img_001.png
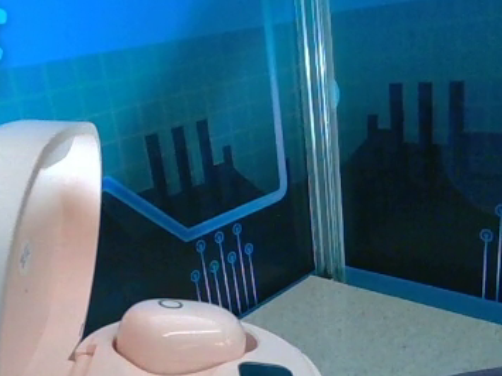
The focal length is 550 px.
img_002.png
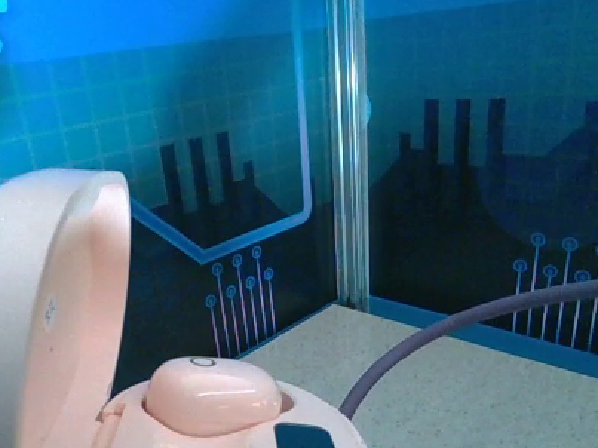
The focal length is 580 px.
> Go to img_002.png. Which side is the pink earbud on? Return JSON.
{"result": "left"}
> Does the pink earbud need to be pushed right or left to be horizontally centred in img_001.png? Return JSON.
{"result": "right"}
